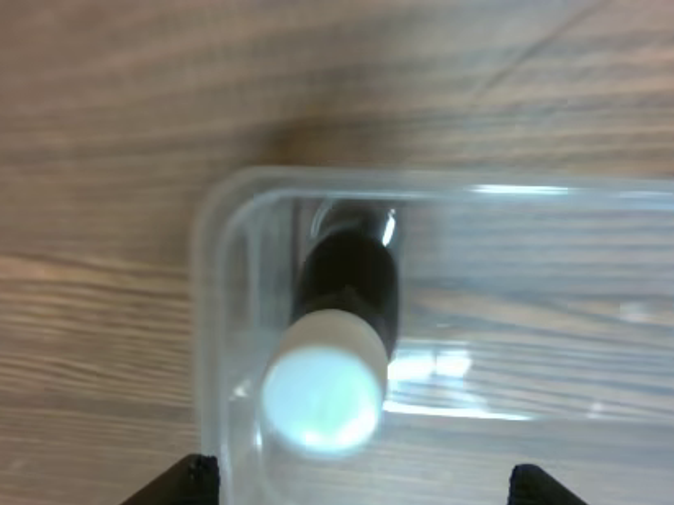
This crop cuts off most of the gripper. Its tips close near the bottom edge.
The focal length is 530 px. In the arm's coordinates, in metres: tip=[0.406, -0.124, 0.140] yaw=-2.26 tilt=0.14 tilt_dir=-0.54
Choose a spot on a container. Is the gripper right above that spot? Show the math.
Container: at (640, 348)
Going straight down, the gripper lands at: (359, 398)
Offset right in the image ≈ 0.126 m
Offset up in the image ≈ -0.035 m (as if seen from straight overhead; perspective puts the point's pixel above the landing spot)
Image right, in the arm's axes = (cos(yaw), sin(yaw)) = (cos(-2.26), sin(-2.26)) = (-0.636, -0.772)
Image up, in the arm's axes = (-sin(yaw), cos(yaw)) = (0.772, -0.636)
Move = offset right × image right + offset up × image up = 0.126 × (-0.636, -0.772) + (-0.035) × (0.772, -0.636) = (-0.107, -0.075) m
New position = tip + move = (0.406, -0.124) + (-0.107, -0.075) = (0.299, -0.199) m
Length of the move = √((-0.107)² + (-0.075)²) = 0.131 m
Lined up (within 0.02 m)? 0.131 ≥ 0.02, so no
